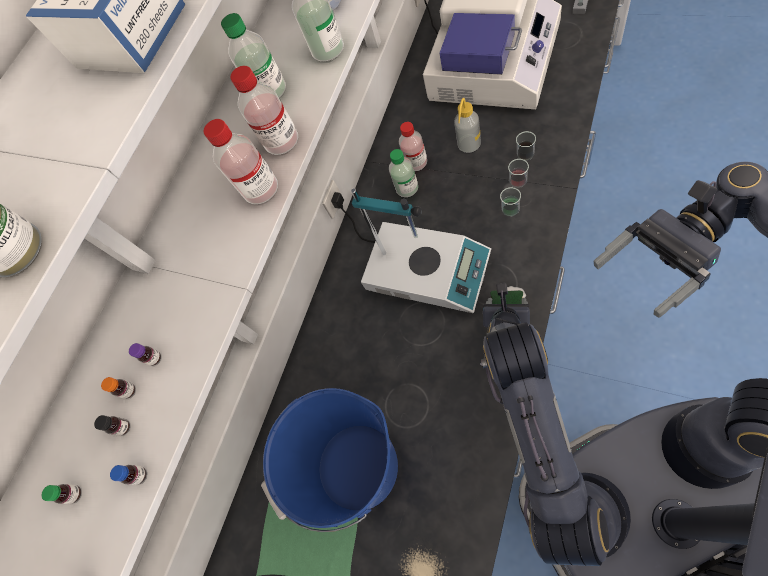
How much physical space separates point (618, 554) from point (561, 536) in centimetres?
25.0

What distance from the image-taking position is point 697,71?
2507 millimetres

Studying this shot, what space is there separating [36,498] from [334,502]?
66.4cm

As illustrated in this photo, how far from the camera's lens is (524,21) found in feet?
5.306

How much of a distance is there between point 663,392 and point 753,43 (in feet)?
6.009

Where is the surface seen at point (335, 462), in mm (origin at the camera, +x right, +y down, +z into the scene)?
(-125, 449, 1320)

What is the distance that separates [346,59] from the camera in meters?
1.053

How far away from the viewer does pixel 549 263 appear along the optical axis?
1.410m

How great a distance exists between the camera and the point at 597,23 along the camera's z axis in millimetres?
1714

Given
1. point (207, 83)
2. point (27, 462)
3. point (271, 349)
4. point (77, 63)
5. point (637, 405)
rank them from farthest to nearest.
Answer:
point (637, 405), point (271, 349), point (207, 83), point (27, 462), point (77, 63)

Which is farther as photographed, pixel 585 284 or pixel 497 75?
pixel 585 284

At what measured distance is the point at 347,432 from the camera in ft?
4.412

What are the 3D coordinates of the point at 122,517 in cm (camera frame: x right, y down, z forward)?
(-39.0, 34.3, 76.5)

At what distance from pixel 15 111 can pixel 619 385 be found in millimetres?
2038

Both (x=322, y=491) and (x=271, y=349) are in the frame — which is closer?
(x=322, y=491)

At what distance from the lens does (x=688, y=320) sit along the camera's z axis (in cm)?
205.0

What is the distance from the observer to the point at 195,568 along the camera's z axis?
4.080 feet

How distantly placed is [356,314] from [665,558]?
0.911 metres

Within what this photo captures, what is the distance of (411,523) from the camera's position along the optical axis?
1225 mm

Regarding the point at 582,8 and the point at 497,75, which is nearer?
the point at 497,75

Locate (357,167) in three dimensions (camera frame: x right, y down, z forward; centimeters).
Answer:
(-8.5, -38.7, 164.7)

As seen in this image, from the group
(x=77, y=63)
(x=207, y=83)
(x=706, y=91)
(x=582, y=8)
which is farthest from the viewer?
(x=706, y=91)

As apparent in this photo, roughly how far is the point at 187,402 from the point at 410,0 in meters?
1.574
